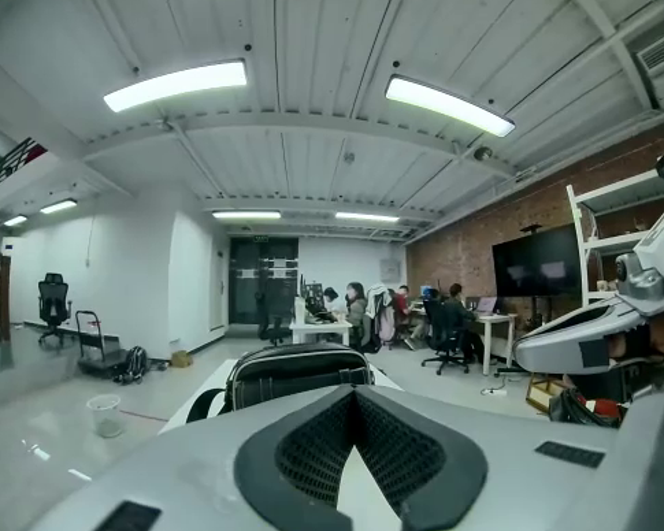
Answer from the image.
When the bag at (x=297, y=368) and the surface at (x=503, y=177) are compared by distance to the camera, the closer is the bag at (x=297, y=368).
The camera is separated from the surface at (x=225, y=274) by 4.81 meters.
The distance between the lens and the surface at (x=208, y=262) is 3.99 meters.
The image puts the surface at (x=377, y=268) at a depth of 5.19 meters.
Measured from the camera, the surface at (x=197, y=212) is 3.52 meters away.
The surface at (x=281, y=289) has a depth from the camera of 4.98 meters.
The surface at (x=419, y=381) sits 2.10 meters from the camera.
The actual distance between the surface at (x=419, y=381) and the bag at (x=297, y=368) is close to 2.41 meters.
